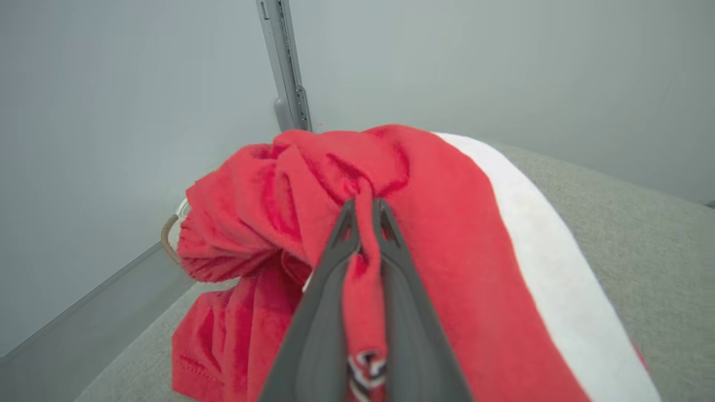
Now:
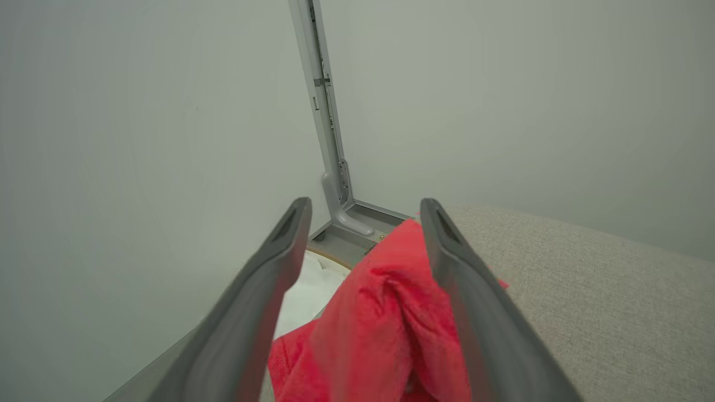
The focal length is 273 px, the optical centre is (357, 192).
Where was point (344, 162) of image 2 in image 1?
[302, 89]
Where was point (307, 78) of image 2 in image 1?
out of view
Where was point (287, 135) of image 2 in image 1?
[229, 47]
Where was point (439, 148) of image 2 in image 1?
[403, 75]
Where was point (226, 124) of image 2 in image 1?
[147, 23]
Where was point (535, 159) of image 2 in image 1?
[501, 89]
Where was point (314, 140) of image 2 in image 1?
[264, 58]
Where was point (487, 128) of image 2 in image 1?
[455, 51]
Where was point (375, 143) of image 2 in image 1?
[335, 68]
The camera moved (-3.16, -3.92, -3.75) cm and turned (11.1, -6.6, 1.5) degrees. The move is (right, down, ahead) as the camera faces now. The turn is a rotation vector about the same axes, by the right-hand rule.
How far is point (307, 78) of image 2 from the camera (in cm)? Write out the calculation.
In image 1: out of view, so can't triangulate
Estimated depth ≈ 68.2 cm
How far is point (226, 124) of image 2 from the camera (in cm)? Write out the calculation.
In image 1: (147, 23)
Lens distortion: too large to triangulate
Estimated depth ≈ 54.6 cm
